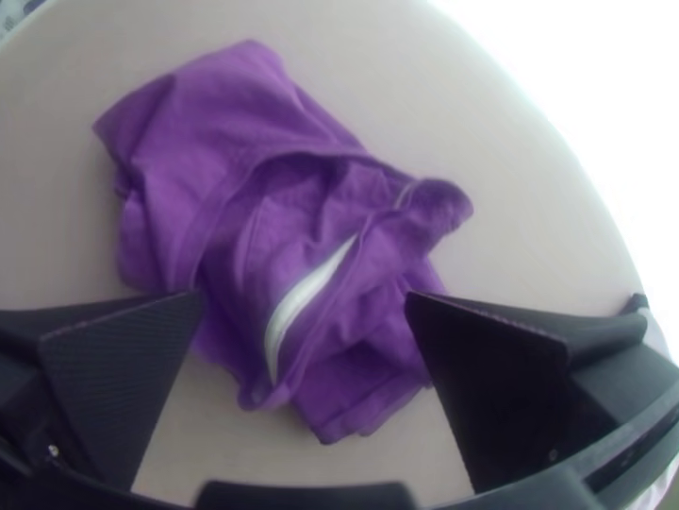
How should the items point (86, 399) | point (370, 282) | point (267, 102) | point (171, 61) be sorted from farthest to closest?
point (171, 61) → point (267, 102) → point (370, 282) → point (86, 399)

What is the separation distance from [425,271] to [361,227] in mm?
71

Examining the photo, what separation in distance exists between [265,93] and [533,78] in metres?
0.30

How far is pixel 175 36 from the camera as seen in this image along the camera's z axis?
0.26 m

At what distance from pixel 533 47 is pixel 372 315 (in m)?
0.40

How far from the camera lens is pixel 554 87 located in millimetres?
288

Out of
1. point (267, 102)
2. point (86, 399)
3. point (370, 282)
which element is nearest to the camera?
point (86, 399)

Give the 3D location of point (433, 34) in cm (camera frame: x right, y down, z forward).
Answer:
(10.8, -23.1, 27.9)

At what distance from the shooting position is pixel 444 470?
212mm

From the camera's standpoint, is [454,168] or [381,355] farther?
[454,168]

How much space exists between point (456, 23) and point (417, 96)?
0.14 meters

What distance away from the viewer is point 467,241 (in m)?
0.24

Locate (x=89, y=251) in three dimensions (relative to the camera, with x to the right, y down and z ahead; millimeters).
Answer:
(-212, 4, 216)

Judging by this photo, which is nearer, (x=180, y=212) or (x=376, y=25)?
(x=180, y=212)

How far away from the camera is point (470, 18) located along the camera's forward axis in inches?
11.48

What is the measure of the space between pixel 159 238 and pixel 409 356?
157mm

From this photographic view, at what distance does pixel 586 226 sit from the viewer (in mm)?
256

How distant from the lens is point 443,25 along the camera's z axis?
0.931 ft

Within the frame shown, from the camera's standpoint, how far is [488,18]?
11.73 inches

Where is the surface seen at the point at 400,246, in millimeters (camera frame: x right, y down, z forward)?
(33, -4, 175)

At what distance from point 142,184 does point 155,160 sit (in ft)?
0.07

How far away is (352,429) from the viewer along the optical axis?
18.6 centimetres

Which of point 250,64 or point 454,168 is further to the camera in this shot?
point 454,168
